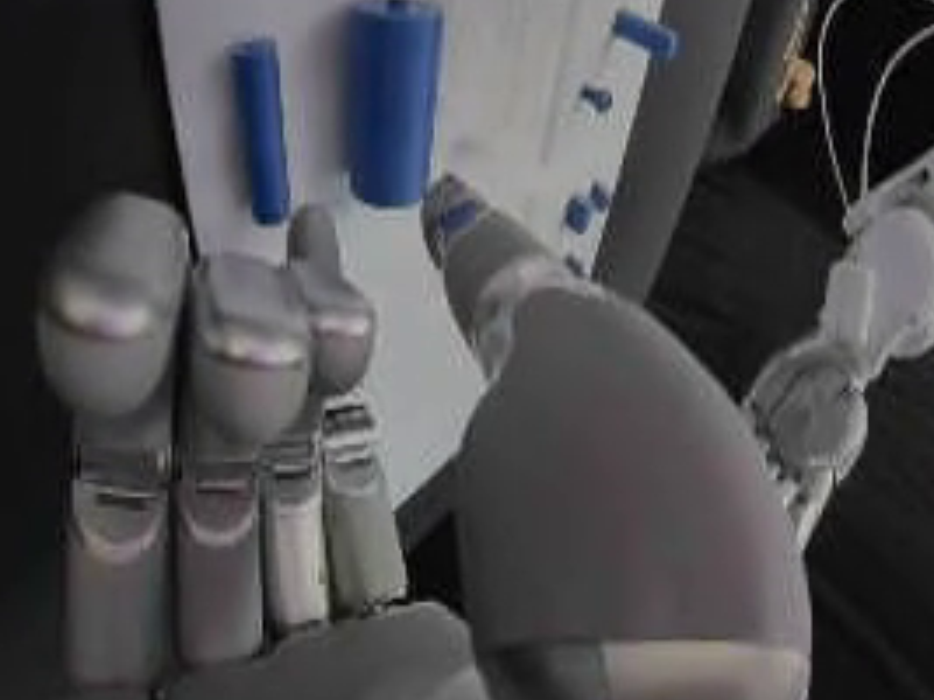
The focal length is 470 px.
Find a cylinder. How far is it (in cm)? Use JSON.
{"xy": [393, 40], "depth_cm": 13.6}
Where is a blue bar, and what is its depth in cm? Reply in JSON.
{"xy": [253, 61], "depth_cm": 12.2}
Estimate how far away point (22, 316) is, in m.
0.122
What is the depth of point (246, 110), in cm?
13.0
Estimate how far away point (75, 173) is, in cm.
11.6
